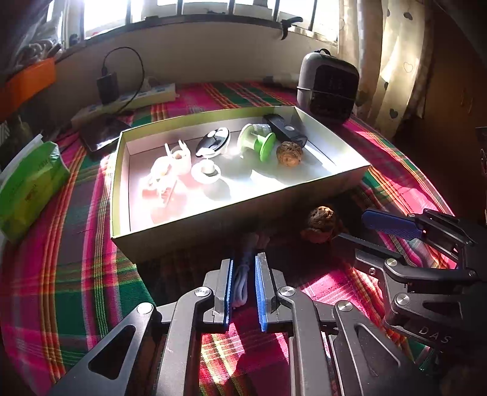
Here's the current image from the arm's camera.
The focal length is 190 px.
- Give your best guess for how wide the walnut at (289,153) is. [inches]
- 1.1in
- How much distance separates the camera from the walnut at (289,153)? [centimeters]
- 18.5cm
